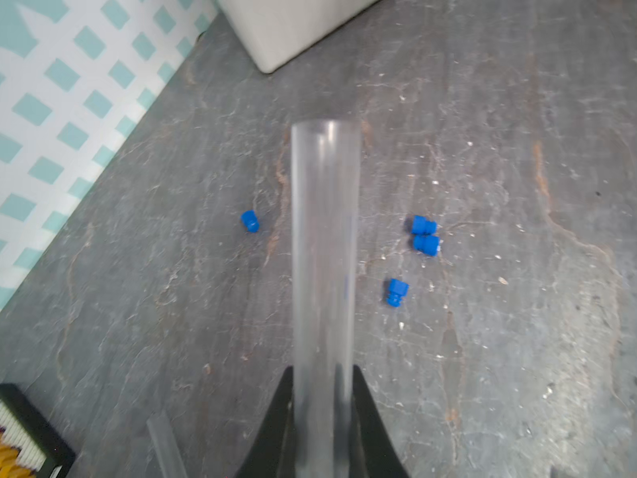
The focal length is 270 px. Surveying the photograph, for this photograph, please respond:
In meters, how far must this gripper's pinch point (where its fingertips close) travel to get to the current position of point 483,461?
0.17

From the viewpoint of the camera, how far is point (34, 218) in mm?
402

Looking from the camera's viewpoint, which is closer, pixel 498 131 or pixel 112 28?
pixel 498 131

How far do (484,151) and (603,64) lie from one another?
0.14 metres

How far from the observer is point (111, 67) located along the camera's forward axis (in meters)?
0.42

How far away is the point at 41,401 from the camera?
0.990 ft

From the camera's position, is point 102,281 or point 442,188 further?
point 102,281

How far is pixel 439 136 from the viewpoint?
10.95 inches

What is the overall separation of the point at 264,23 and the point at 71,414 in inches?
18.30

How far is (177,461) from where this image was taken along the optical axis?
9.45 inches

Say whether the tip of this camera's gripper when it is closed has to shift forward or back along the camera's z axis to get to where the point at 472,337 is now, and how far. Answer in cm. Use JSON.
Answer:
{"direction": "forward", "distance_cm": 11.3}

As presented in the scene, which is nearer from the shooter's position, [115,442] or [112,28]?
[115,442]

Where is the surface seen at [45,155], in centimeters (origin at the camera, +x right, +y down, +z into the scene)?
(-39.9, -11.5, 39.2)

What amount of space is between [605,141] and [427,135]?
0.487 ft

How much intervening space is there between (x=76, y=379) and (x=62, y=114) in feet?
1.14

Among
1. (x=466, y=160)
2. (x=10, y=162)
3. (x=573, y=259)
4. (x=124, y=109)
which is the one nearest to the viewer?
(x=573, y=259)

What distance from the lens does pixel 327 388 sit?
71mm

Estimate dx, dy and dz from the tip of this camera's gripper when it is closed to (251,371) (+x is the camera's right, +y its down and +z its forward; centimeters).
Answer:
(-6.3, 6.5, 15.2)

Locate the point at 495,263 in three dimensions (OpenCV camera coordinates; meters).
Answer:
(0.148, 0.019, 0.223)

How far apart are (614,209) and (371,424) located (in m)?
0.27

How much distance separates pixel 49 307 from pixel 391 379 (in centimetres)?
42.8

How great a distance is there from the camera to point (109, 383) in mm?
286

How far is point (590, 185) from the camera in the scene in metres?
0.22

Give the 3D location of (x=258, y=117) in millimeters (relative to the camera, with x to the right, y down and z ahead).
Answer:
(-82, -158, 366)

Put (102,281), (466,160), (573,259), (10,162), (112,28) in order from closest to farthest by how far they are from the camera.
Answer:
(573,259) < (466,160) < (102,281) < (10,162) < (112,28)

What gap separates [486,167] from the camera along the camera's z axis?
0.829 ft

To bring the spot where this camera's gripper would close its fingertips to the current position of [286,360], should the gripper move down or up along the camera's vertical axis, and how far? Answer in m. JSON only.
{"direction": "down", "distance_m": 0.054}
